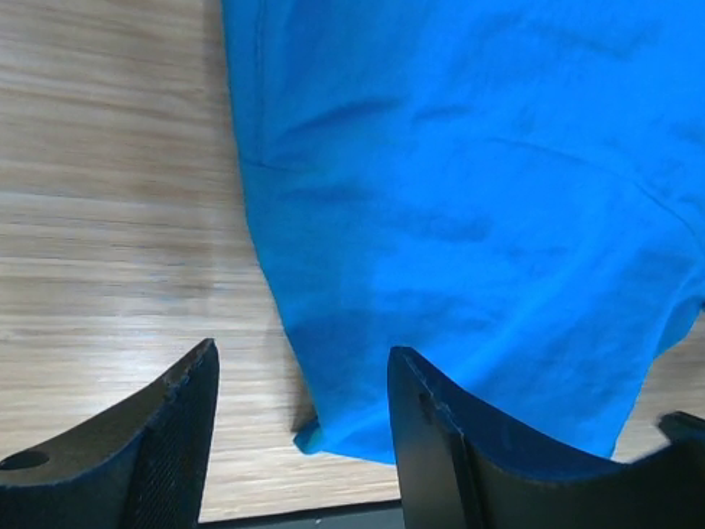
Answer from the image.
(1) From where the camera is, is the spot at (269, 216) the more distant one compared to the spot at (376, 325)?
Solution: no
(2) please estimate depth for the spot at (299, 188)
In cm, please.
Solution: approx. 13.9 cm
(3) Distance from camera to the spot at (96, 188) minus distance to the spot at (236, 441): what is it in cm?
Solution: approx. -6.7 cm
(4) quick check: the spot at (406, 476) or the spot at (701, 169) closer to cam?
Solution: the spot at (406, 476)
